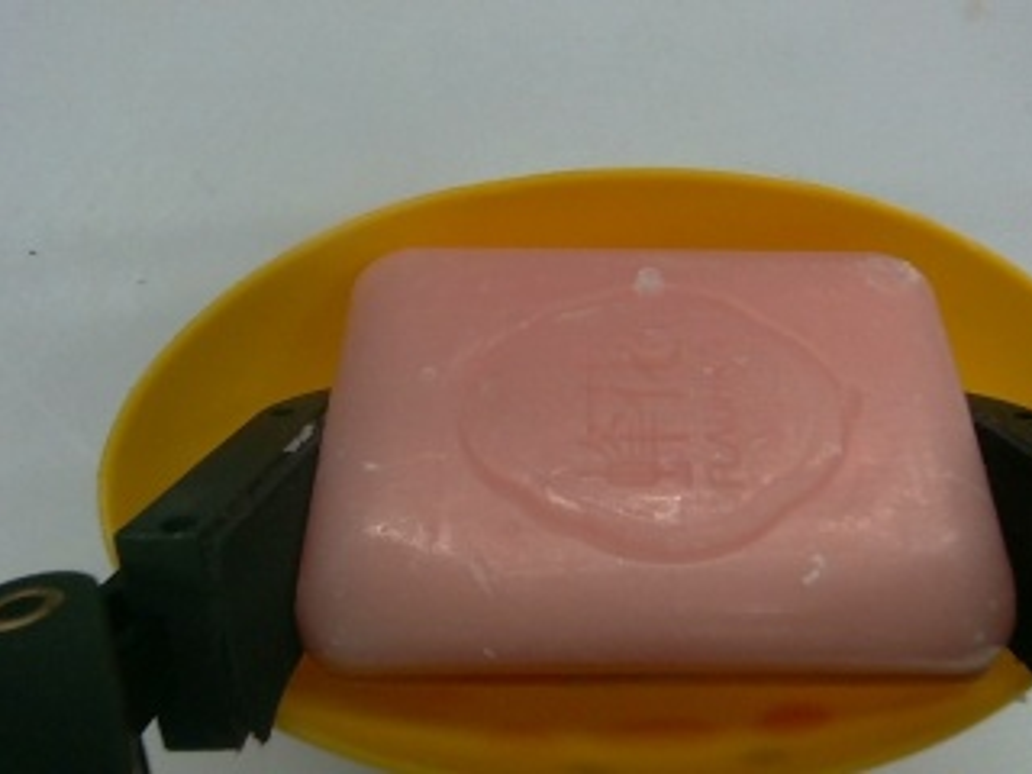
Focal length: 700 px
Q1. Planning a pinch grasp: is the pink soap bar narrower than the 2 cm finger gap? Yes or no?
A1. No

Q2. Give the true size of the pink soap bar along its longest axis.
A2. 7.1 cm

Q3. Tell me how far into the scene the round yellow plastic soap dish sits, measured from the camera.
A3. 9.0 cm

